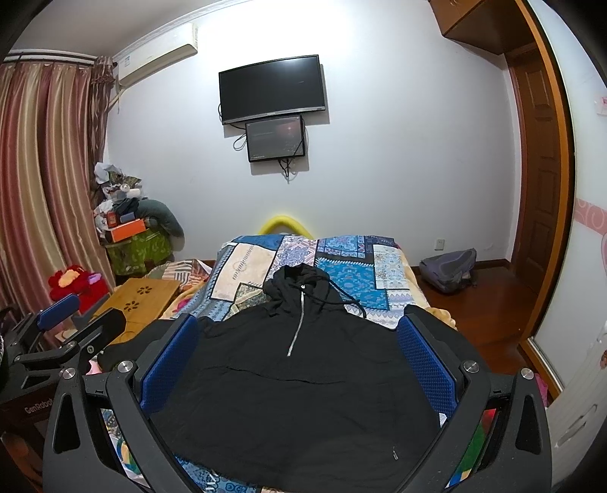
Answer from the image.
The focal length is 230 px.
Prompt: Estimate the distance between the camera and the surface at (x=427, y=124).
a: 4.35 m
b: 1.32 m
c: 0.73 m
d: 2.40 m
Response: b

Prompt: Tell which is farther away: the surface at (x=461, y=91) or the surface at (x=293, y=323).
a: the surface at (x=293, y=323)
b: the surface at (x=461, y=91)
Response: b

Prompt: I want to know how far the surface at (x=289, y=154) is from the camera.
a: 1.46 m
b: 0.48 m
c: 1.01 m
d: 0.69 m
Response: a

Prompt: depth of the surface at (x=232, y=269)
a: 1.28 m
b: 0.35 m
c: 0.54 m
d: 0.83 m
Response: d

